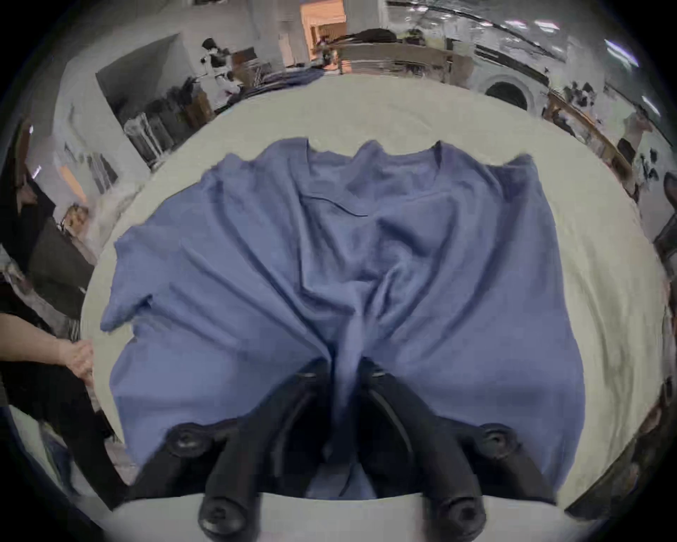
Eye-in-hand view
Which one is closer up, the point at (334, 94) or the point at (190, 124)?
The point at (334, 94).
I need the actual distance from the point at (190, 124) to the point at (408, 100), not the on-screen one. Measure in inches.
183.3 inches.
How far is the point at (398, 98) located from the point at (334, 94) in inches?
5.9 inches.
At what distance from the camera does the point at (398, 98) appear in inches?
12.2 inches.
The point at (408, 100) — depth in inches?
11.9 inches.
